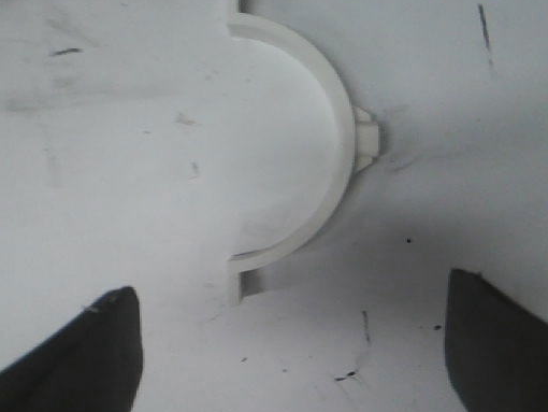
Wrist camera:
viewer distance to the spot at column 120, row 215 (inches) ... 10.5
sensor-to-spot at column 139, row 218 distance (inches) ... 10.5
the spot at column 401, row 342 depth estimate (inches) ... 10.6
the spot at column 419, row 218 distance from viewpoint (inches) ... 10.6
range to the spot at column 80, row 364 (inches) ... 3.5
